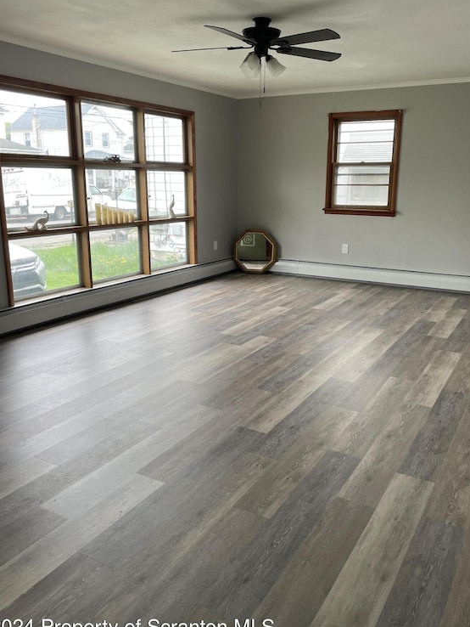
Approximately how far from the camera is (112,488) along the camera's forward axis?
2438 mm

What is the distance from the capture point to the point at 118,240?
19.8 ft

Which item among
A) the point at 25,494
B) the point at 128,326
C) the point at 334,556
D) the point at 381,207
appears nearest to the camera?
the point at 334,556

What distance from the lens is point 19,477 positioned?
253 centimetres

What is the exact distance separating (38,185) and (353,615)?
4570mm

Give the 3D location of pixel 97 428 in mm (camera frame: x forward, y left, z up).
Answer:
(3000, 794, -661)

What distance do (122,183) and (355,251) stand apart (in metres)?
3.26

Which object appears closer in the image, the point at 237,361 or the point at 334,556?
the point at 334,556

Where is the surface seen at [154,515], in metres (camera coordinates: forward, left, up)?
(2.26, 0.35, -0.87)

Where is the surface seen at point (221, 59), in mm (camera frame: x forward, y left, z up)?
(4999, 137, 2507)

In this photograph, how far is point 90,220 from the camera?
5.53 m

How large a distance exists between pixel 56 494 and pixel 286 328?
2971 millimetres

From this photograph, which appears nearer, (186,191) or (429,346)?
(429,346)

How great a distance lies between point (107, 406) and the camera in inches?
129

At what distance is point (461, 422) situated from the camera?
308 centimetres

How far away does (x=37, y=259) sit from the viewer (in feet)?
16.8

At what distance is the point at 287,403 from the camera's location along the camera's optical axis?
3.35 m

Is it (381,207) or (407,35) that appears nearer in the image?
(407,35)

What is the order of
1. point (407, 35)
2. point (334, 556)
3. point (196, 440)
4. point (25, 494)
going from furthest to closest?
point (407, 35)
point (196, 440)
point (25, 494)
point (334, 556)

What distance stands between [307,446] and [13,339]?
120 inches

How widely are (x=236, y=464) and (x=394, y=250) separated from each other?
16.3 feet

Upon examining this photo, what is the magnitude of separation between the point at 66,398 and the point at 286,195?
16.4 ft

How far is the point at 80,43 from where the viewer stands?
14.8 feet
